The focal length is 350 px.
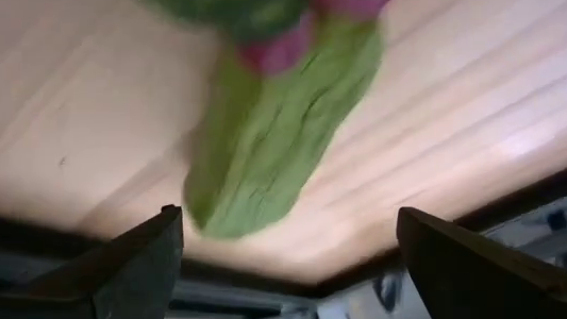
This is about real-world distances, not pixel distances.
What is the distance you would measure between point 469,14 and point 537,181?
8.30 inches

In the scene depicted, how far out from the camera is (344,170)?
0.635 feet

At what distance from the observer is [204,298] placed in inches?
10.42

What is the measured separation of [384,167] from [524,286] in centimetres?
13.8

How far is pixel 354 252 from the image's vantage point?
0.306 meters

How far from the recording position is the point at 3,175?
0.432 ft

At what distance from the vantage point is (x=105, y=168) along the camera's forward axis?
0.144m

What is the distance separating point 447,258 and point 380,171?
12.1cm

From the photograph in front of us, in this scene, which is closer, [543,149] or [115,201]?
[115,201]

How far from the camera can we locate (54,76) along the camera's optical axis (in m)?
0.105

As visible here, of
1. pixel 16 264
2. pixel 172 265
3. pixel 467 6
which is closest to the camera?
pixel 172 265

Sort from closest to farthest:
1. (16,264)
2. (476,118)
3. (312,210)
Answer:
(16,264) → (476,118) → (312,210)

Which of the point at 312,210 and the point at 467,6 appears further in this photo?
the point at 312,210

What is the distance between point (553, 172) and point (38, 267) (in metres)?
0.345

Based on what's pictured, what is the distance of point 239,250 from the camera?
24.4 centimetres

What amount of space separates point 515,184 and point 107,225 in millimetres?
288

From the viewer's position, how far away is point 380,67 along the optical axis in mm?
139

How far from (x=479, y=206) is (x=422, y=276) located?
23.1 cm

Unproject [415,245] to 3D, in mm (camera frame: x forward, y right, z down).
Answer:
(100, 37, 24)

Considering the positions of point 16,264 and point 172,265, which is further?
point 16,264

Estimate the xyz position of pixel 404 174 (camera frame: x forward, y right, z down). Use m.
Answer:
(0.215, 0.074, 0.009)

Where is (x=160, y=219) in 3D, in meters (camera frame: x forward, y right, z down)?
(0.092, -0.034, 0.016)

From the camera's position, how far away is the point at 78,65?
4.10 inches
